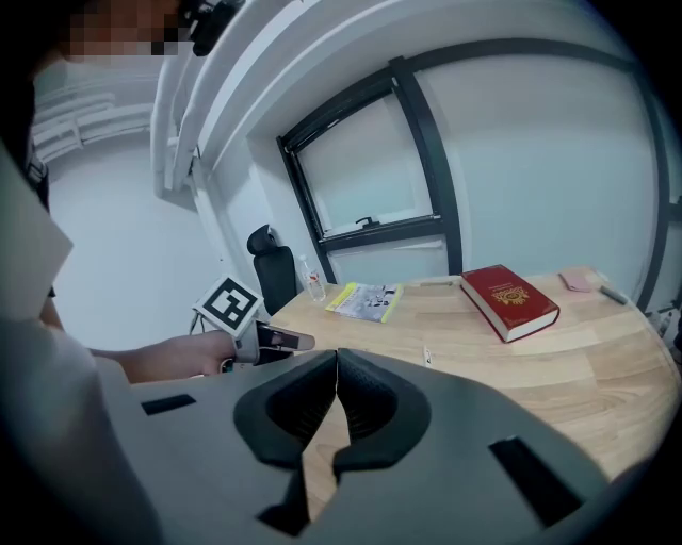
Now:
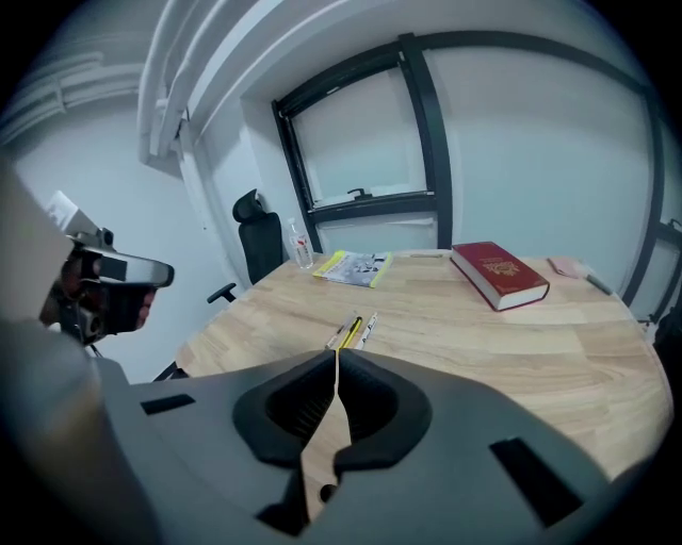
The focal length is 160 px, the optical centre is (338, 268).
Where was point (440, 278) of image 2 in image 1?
[450, 310]
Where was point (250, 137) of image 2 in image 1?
[259, 174]
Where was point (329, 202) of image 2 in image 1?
[339, 231]
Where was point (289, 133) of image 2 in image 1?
[295, 167]
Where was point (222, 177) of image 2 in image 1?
[235, 211]
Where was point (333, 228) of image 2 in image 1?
[344, 255]
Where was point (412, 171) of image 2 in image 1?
[417, 196]
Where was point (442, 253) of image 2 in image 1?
[452, 280]
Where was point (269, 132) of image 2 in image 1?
[276, 168]
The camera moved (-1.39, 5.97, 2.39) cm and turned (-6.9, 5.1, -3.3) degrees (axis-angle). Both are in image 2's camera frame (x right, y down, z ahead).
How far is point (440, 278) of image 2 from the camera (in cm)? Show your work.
Same point in image 1: (450, 310)
Lens distortion: too large to triangulate
Estimated depth ≈ 43.4 cm
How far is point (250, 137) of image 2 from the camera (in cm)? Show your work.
Same point in image 1: (259, 174)
Lens distortion: too large to triangulate
Estimated depth ≈ 75.2 cm
